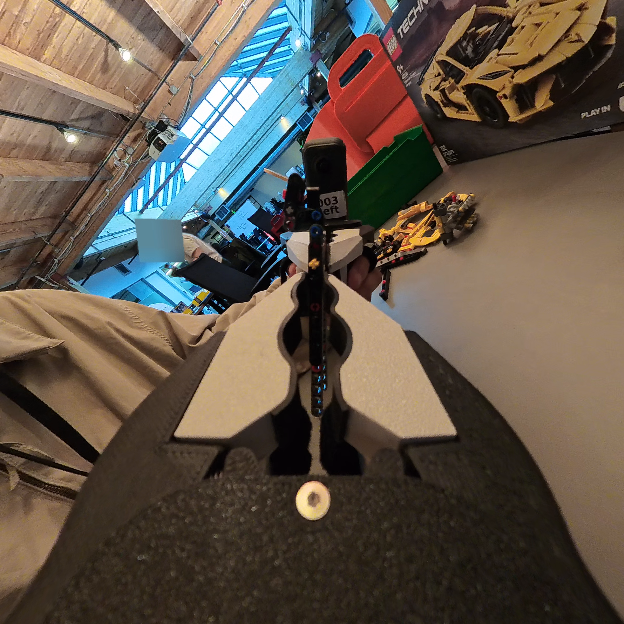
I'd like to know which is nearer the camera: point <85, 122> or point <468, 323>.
point <468, 323>
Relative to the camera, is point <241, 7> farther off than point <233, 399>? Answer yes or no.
yes
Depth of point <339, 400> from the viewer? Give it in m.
0.07 m
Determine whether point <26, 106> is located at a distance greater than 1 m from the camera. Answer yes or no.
yes
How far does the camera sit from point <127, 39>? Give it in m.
3.28 m
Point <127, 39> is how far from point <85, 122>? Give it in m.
1.16 m
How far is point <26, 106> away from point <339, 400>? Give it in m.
4.75 m
